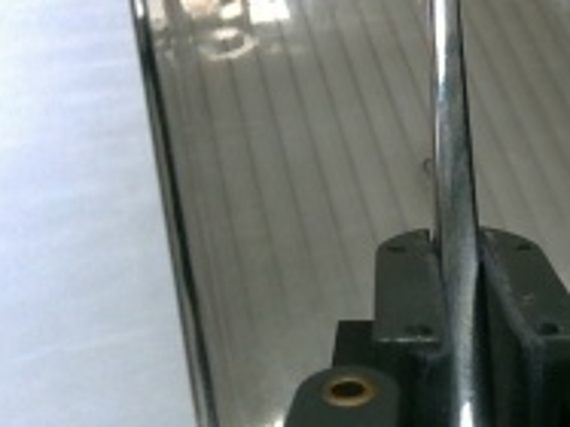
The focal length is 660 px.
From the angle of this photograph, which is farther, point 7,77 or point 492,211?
point 7,77

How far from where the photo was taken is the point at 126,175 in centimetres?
21.9

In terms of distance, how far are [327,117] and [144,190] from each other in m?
0.064

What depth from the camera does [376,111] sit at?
22.7 centimetres

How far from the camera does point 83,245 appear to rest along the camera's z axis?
0.679ft

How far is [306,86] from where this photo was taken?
234 millimetres

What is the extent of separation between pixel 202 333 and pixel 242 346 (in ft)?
0.039

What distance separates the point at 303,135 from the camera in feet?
0.731

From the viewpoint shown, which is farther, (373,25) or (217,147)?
(373,25)

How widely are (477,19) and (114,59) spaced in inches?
5.24

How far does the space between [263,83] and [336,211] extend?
0.187ft

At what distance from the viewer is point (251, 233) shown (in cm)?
20.5

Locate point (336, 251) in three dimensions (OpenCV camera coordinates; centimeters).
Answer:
(1.6, 1.2, 20.0)

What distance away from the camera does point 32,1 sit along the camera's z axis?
26.2 cm

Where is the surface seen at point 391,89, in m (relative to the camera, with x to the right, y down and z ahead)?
(0.038, -0.043, 0.232)

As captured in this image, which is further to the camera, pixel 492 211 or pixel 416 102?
pixel 416 102

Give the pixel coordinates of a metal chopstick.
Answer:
(452,147)

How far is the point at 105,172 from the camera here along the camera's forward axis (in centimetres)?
22.0
